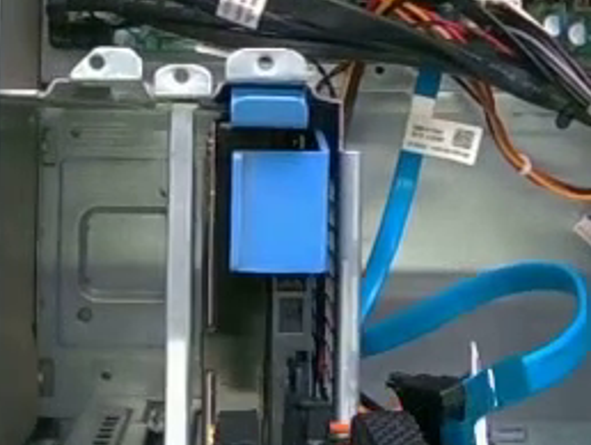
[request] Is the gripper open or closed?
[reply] It can't be clearly seen
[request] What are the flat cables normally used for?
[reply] They are normally used to carry data between parts inside a computer.
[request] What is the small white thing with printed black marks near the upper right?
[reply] A label on a cable
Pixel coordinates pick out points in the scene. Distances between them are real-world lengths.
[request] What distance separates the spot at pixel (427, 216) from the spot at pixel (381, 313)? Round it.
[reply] Around 4 cm
